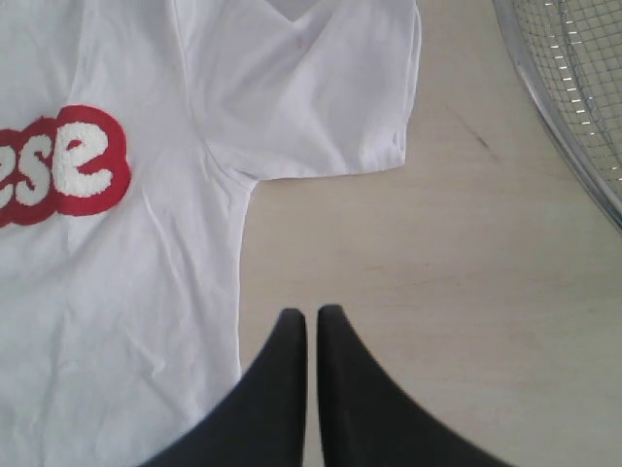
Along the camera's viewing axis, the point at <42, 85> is 0.333 meters out.
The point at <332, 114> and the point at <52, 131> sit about 0.184 meters from each other.
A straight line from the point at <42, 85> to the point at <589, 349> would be 0.366 meters long.
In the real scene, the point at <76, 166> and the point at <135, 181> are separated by 0.039 meters, point to point.
